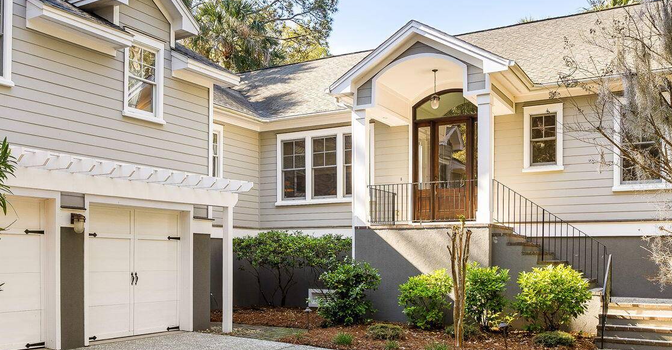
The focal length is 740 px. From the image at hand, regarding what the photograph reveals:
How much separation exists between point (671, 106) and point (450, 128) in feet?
25.8

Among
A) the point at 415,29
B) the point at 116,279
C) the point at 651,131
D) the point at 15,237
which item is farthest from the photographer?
the point at 415,29

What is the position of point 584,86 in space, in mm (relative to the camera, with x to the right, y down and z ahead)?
(3090, -1127, 9641)

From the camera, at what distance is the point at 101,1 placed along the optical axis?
11027mm

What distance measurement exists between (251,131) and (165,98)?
539 cm

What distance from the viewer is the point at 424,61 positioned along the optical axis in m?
14.0

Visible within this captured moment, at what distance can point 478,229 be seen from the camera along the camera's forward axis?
13.2 meters

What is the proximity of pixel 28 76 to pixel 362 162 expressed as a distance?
6726mm

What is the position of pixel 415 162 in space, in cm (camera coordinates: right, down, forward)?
(163, -28, 1572)

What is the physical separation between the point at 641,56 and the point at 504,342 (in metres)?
5.27

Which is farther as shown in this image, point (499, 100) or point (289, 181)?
point (289, 181)

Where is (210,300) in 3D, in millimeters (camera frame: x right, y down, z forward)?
(-2436, 2411, 14192)

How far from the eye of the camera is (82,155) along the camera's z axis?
10.6 m

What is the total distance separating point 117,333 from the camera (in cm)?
1118

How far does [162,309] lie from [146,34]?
461 cm

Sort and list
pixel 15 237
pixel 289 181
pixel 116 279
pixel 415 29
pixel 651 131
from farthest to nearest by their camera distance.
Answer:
pixel 289 181, pixel 415 29, pixel 116 279, pixel 15 237, pixel 651 131

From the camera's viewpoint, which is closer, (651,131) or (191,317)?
(651,131)

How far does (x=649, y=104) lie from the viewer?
26.1 feet

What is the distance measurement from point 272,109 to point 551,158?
6546 mm

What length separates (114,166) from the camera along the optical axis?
33.5 ft

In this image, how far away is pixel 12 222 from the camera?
28.6 feet

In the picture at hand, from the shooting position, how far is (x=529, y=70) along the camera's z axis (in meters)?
15.3

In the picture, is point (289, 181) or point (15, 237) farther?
point (289, 181)
